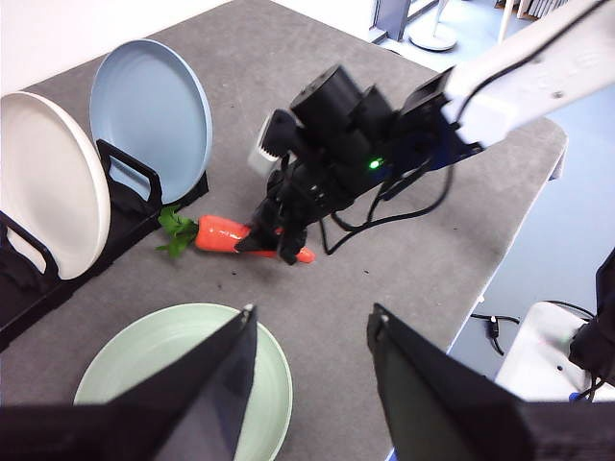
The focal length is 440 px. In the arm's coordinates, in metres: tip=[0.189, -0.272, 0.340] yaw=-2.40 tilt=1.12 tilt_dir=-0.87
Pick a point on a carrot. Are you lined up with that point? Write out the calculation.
Carrot: at (227, 235)
Spot straight below the gripper: below the picture
Error right in the picture ≈ -0.086 m
Error up in the picture ≈ 0.293 m
Picture right, in the arm's axes = (cos(yaw), sin(yaw)) = (cos(-2.40), sin(-2.40)) = (-0.737, -0.675)
Picture up, in the arm's axes = (-sin(yaw), cos(yaw)) = (0.675, -0.737)
Move = error right × picture right + error up × picture up = -0.086 × (-0.737, -0.675) + 0.293 × (0.675, -0.737) = (0.261, -0.158) m
Target = tip + move = (0.189, -0.272) + (0.261, -0.158) = (0.450, -0.430) m
Distance to move = √(0.261² + (-0.158)²) = 0.305 m
Lined up (within 0.02 m)? 0.305 ≥ 0.02, so no
